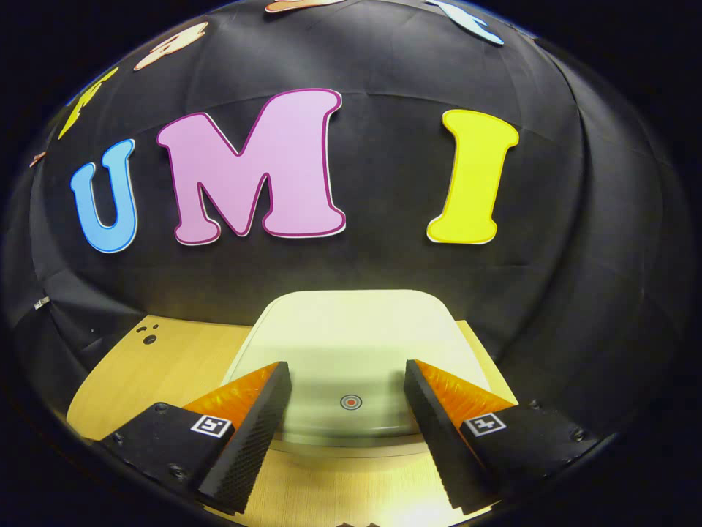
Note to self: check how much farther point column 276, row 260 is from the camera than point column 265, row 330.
0.231 metres
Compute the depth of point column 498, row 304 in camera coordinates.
0.532 metres
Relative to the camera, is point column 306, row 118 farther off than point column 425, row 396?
yes
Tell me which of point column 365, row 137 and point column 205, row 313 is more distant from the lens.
point column 205, row 313
